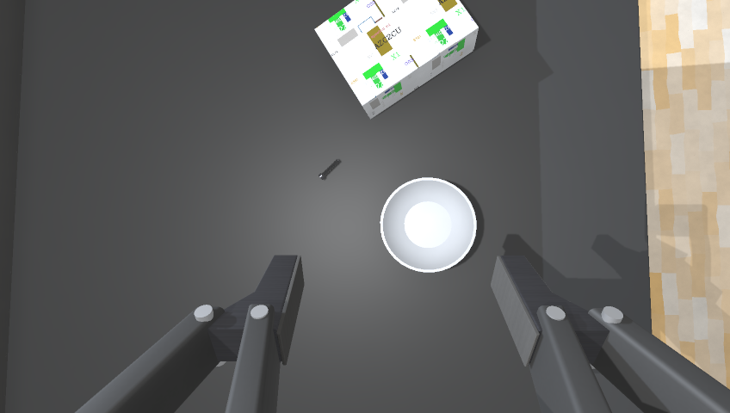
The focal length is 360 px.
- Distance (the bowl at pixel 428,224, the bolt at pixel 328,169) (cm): 14.8
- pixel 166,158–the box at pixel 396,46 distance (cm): 36.7
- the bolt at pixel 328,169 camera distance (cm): 47.0
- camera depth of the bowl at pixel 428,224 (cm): 44.4
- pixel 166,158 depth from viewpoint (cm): 52.6
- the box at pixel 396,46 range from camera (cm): 41.0
